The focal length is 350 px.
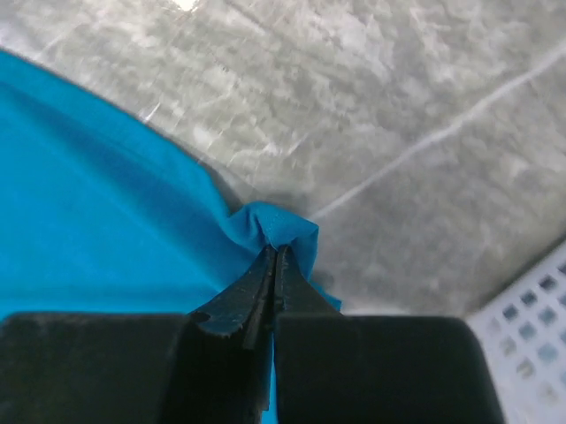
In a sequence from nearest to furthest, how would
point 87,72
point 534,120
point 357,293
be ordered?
point 87,72 < point 534,120 < point 357,293

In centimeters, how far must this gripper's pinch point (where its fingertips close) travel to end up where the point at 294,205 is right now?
2.2

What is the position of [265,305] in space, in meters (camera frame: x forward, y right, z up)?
(0.087, -0.006, -0.024)

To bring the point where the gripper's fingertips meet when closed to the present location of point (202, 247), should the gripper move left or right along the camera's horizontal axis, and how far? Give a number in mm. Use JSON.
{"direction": "left", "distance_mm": 33}

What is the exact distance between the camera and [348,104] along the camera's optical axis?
134 mm

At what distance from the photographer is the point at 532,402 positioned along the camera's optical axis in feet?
0.41

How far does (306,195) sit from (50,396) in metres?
0.12

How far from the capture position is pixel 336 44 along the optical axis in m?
0.12

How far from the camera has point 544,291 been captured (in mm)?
155

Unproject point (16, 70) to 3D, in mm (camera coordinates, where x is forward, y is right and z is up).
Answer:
(117, -93, 48)

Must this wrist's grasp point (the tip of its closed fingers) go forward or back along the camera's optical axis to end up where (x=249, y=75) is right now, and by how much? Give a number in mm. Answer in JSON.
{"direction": "back", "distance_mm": 23}

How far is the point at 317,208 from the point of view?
0.500 ft

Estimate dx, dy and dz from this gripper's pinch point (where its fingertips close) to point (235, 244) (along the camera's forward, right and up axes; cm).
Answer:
(0.5, -1.9, 0.3)

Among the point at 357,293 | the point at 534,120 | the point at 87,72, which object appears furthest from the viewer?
the point at 357,293

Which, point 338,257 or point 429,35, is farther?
point 338,257

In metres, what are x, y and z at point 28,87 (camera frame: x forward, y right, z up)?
(0.120, -0.091, 0.043)

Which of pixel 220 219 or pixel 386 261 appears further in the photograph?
pixel 386 261

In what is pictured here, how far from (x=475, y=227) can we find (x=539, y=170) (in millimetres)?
37

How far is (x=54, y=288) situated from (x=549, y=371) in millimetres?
208

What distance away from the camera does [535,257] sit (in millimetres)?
177

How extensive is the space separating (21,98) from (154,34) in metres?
0.05

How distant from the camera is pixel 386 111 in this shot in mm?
137

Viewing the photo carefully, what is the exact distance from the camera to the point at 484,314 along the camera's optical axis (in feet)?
0.57

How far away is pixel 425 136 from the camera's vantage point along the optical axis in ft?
0.47

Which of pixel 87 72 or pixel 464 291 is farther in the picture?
pixel 464 291

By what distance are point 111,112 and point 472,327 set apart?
193 millimetres

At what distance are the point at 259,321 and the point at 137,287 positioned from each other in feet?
0.36
